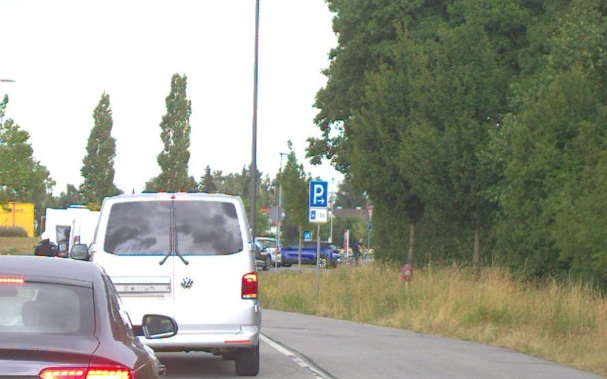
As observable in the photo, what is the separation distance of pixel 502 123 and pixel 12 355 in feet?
165

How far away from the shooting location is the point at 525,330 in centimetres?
3912

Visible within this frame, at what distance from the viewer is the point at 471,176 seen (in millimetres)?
59839

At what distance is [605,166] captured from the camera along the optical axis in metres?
49.9

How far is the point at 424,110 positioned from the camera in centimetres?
6614

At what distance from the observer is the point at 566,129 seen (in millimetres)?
51253

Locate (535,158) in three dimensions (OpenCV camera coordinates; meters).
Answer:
(5.01, -0.65, 51.42)

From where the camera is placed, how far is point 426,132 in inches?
2578

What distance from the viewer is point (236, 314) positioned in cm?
2445

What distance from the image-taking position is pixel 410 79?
66.0m

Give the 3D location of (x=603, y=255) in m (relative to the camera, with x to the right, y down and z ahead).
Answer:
(5.44, 1.20, 43.19)

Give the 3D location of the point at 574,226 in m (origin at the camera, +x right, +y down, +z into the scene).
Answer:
(5.34, 0.73, 46.96)

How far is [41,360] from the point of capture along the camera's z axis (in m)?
10.2

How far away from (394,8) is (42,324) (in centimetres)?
7000

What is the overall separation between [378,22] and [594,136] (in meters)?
29.0
